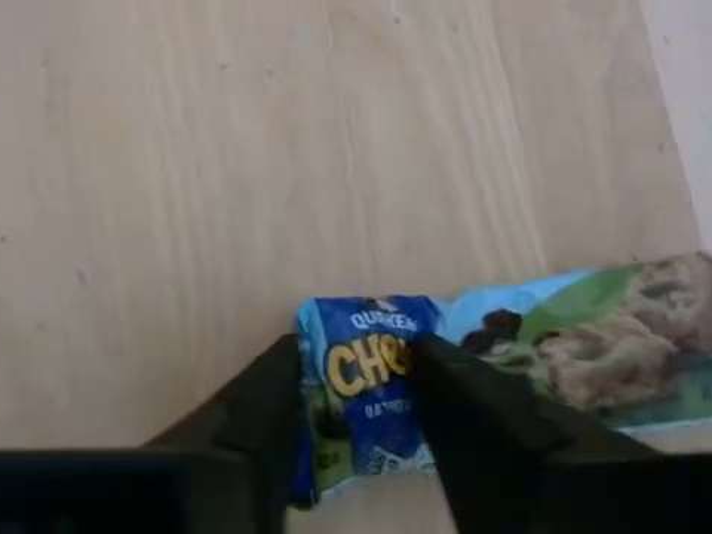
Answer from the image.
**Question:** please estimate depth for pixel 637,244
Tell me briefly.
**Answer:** Estimated at 5.2 in.

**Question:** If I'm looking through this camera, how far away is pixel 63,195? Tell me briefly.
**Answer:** Looks like 4.0 in.

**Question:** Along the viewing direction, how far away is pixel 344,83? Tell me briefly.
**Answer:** Approximately 4.7 in.

